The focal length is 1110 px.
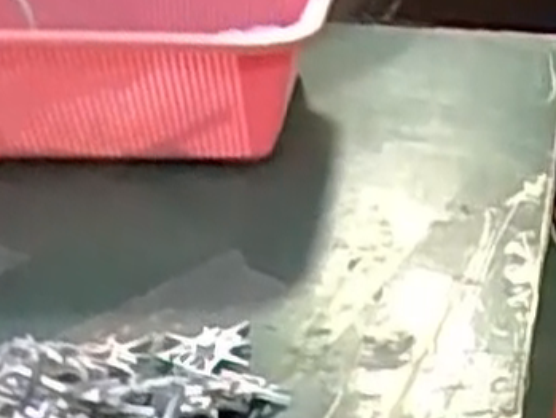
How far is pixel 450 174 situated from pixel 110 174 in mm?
178

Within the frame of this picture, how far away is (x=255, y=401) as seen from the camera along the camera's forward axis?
1.382 feet

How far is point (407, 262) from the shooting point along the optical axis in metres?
0.51

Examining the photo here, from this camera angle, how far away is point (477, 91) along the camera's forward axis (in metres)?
0.73

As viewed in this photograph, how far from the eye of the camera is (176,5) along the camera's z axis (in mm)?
761

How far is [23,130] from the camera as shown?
0.60m

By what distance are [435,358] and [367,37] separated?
38.3cm

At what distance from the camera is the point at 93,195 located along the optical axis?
1.959 feet

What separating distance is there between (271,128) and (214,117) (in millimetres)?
30

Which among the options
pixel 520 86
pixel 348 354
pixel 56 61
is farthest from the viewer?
pixel 520 86

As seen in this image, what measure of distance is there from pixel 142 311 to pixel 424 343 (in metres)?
0.12

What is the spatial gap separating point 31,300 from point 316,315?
12.1cm

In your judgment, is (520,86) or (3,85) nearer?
(3,85)

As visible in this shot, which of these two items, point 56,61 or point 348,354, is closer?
point 348,354

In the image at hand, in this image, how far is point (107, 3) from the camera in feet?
2.54

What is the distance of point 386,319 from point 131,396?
0.368 ft

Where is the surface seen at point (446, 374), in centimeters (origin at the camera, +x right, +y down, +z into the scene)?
(6.6, 6.5, 43.3)

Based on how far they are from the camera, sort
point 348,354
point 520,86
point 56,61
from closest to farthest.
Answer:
point 348,354 → point 56,61 → point 520,86

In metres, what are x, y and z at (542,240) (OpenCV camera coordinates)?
(0.127, 0.014, 0.525)

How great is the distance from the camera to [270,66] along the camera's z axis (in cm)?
56.6

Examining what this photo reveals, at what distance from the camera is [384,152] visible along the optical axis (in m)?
0.62

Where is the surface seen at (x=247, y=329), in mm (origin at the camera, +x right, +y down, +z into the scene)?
(-12, 50, 470)
